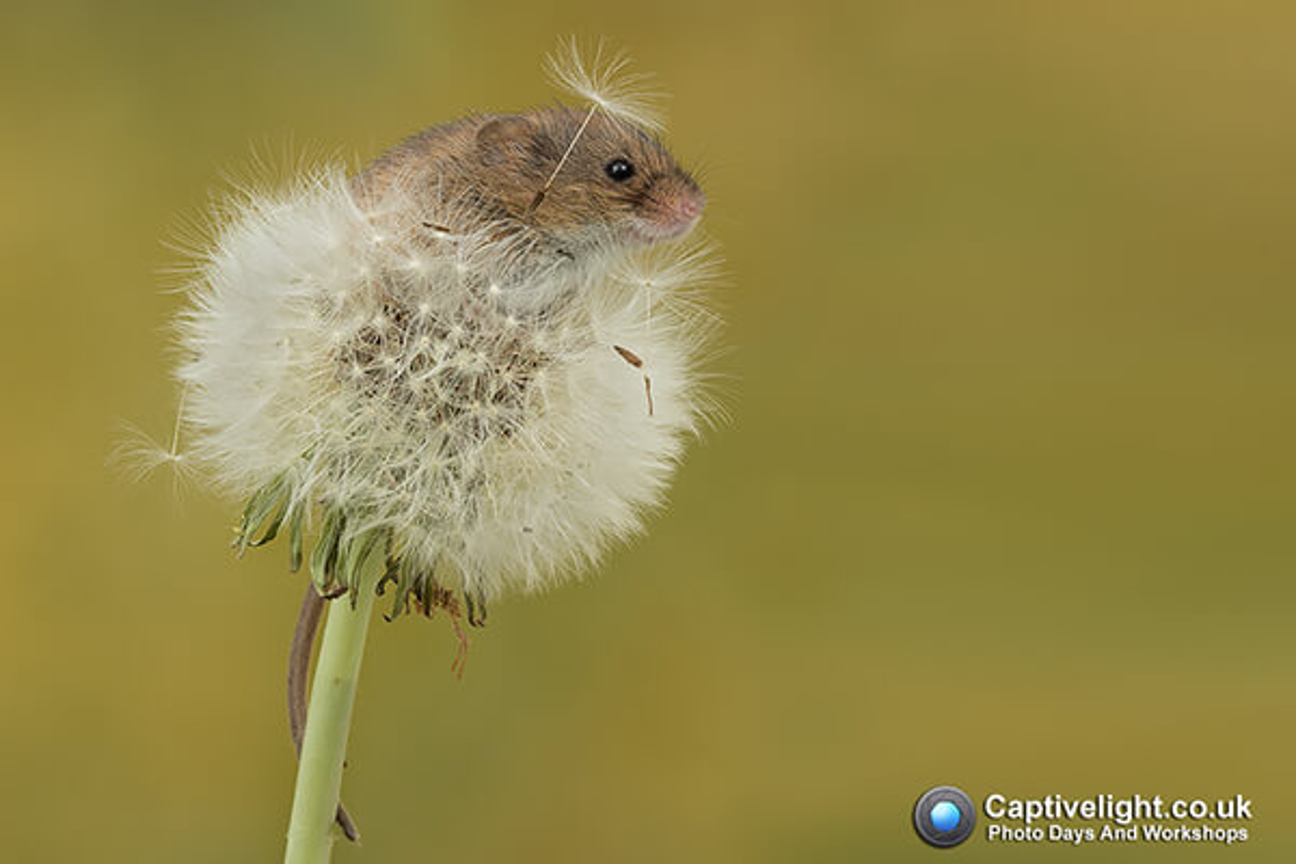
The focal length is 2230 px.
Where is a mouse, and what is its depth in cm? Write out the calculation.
Pixel: (541, 243)
Edge pixels: (294, 741), (586, 113)
Span in pixels = sqrt((586 - 294)^2 + (741 - 113)^2) = 693 px
Physical span: about 6.5 cm
Depth = focal length * physical span / span in pixels = 2230 * 6.5 / 693 = 20.9 cm
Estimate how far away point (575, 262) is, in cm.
21.1
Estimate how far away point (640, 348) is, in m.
0.214
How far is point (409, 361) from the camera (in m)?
0.204
